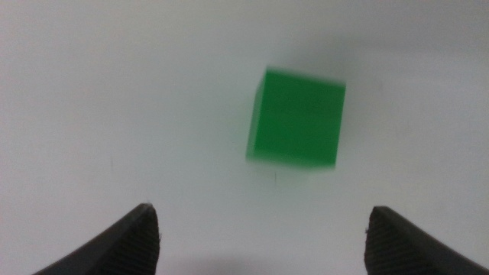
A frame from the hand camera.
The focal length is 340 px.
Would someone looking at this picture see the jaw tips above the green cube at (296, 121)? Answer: No.
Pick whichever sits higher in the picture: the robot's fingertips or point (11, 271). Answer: The robot's fingertips.
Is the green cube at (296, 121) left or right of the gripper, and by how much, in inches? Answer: 1.0 in right.
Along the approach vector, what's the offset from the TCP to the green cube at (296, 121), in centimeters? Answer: About 9.4 cm.
